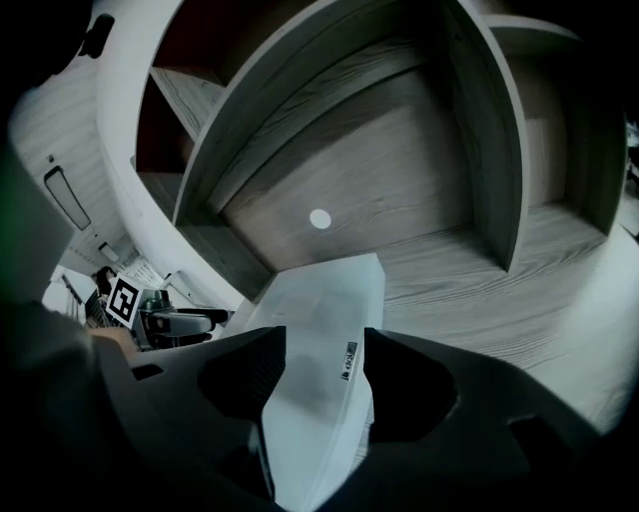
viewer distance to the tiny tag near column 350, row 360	12.9 centimetres
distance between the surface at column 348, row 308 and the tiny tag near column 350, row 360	6.4 centimetres
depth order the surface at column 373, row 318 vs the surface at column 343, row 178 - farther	the surface at column 343, row 178
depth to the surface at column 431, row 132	15.8 centimetres
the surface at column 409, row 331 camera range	16.8 centimetres
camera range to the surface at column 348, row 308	18.1 centimetres
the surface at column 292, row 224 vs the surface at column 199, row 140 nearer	the surface at column 199, row 140
